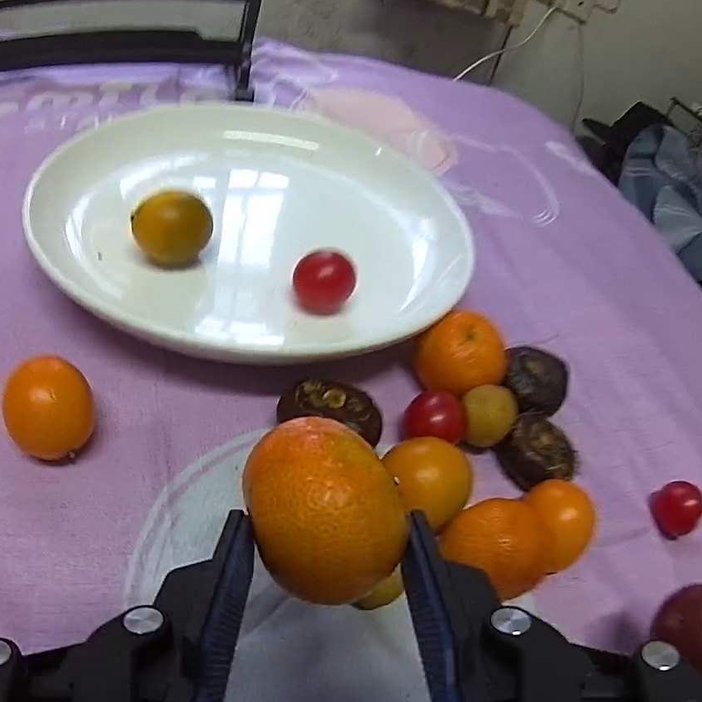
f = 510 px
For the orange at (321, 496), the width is 1.3 inches.
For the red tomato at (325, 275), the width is 1.2 inches.
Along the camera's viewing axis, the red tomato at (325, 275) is 9.2 inches out.
